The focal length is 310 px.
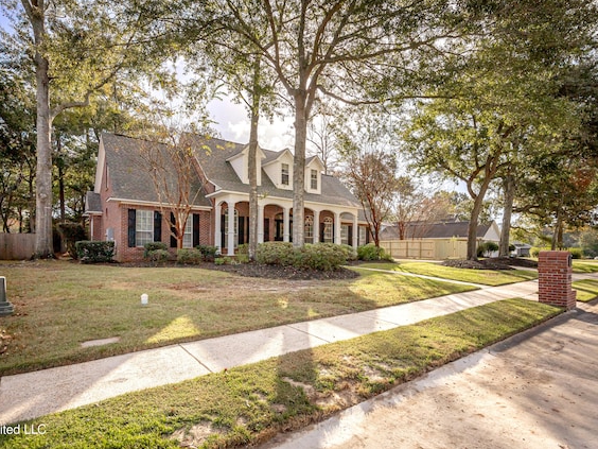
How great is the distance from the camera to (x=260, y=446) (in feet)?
7.30

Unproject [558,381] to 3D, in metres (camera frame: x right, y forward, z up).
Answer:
(2.89, 3.54, -1.75)

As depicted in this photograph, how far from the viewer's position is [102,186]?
17557 millimetres

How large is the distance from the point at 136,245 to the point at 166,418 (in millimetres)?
13879

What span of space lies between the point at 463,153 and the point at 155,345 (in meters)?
18.3

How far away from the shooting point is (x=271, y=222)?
19.2 m

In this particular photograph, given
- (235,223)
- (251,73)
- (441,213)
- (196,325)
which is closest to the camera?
(196,325)

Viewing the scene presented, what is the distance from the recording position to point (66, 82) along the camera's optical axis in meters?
11.9

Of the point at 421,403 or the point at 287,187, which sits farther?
the point at 287,187

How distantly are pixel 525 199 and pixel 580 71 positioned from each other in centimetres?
1323

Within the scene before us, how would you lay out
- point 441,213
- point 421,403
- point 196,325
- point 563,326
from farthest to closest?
point 441,213
point 563,326
point 196,325
point 421,403

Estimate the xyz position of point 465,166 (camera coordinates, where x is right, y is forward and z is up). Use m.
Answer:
(9.59, 18.05, 3.35)

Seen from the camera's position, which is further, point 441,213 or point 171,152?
point 441,213

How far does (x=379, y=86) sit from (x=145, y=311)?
33.2ft

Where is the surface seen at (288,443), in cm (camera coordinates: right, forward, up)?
(-8, 228, -160)

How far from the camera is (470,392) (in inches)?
128

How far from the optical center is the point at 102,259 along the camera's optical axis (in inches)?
536

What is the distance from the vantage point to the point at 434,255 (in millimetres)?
27167

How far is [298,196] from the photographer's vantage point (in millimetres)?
11327

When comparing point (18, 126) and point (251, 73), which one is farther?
point (18, 126)

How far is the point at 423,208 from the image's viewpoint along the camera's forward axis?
31.3 m

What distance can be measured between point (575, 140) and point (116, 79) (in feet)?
67.6

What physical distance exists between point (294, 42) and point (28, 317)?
1162 centimetres
